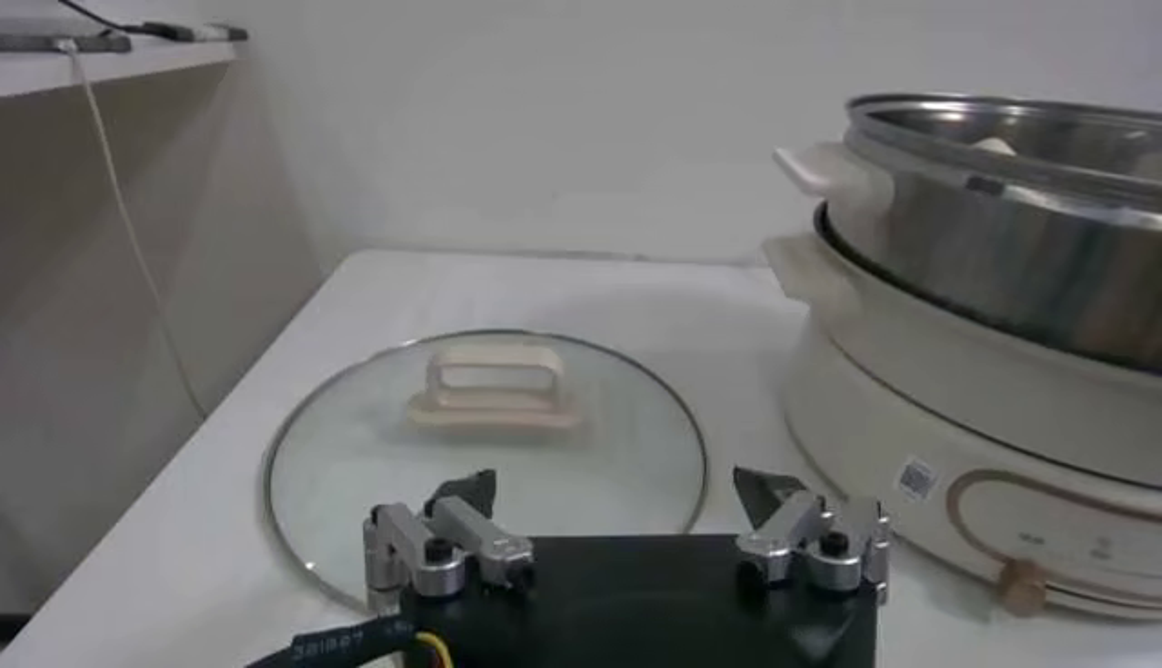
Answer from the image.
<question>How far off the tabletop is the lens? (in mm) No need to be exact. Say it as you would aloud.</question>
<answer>Two hundred sixty-seven millimetres.</answer>
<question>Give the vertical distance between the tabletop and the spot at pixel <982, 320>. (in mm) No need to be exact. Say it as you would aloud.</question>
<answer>One hundred forty-eight millimetres.</answer>
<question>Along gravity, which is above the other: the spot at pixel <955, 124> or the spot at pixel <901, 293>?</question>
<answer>The spot at pixel <955, 124>.</answer>
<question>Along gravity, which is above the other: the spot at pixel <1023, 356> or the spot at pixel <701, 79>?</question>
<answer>The spot at pixel <701, 79>.</answer>
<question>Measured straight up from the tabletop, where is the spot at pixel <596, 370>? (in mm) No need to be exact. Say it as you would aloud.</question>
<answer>Zero millimetres.</answer>
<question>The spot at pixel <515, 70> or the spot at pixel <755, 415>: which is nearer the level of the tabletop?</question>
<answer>The spot at pixel <755, 415>.</answer>
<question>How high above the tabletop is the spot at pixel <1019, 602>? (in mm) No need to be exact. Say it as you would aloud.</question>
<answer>Nineteen millimetres.</answer>
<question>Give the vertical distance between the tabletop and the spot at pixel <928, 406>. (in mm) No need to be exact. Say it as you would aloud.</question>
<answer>Ninety-one millimetres.</answer>
